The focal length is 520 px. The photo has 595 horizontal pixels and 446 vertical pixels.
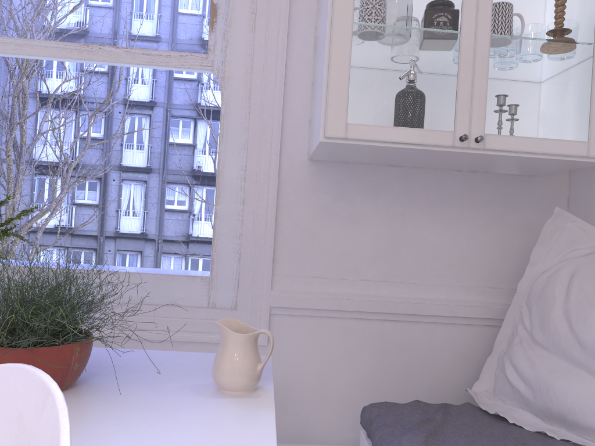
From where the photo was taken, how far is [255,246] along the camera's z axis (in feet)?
5.80

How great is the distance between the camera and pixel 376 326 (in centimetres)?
180

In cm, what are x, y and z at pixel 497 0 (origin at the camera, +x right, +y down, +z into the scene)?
(55, -62, 143)

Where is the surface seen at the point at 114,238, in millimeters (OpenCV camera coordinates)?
(-1787, 150, 5022)

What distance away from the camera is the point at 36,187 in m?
4.98

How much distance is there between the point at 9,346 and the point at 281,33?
50.3 inches

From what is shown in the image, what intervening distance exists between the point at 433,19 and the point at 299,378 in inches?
47.8

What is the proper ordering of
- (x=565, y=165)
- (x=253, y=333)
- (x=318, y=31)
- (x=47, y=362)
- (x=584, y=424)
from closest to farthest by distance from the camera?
(x=47, y=362), (x=253, y=333), (x=584, y=424), (x=565, y=165), (x=318, y=31)

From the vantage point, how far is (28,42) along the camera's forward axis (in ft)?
6.12

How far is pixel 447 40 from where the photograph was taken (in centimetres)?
142

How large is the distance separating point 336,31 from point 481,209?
843 millimetres

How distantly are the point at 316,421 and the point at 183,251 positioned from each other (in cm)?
350

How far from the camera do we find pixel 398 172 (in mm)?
1809

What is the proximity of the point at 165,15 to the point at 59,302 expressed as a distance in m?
1.24

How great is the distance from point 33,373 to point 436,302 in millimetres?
1499

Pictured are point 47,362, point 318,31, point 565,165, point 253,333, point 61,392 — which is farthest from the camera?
point 318,31

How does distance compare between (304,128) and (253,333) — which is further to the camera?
(304,128)

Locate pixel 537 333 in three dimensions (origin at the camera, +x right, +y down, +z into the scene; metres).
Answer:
(0.71, 0.33, 1.52)

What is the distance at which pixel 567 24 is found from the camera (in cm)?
144

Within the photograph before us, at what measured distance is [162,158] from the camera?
505cm

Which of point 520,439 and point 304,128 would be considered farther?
point 304,128

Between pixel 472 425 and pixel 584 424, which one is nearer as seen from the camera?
pixel 584 424

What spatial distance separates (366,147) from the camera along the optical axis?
1.45 meters
